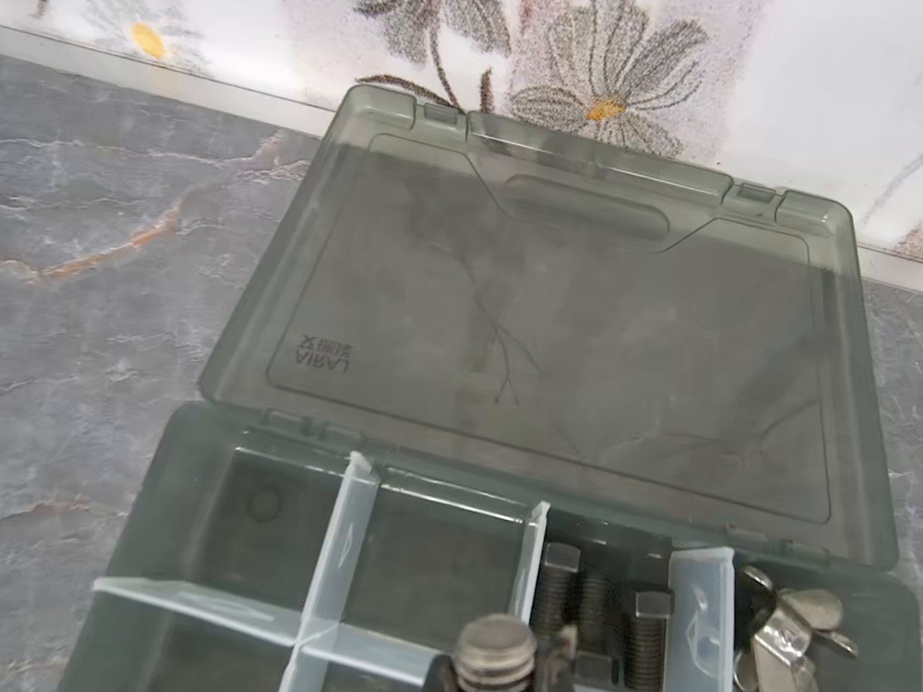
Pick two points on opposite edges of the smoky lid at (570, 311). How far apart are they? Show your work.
True span ~ 32.1 cm
Edges: (274, 237), (874, 388)
Apparent span = sqrt((874 - 274)**2 + (388 - 237)**2) = 619 px
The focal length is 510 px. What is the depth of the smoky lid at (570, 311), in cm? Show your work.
Distance = focal length * true span / apparent span = 510 * 32.1 / 619 = 26.4 cm
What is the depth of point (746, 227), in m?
0.298
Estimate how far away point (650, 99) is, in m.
0.280
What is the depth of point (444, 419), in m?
0.248
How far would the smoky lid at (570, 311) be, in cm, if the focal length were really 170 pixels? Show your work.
Distance = focal length * true span / apparent span = 170 * 32.1 / 619 = 8.8 cm
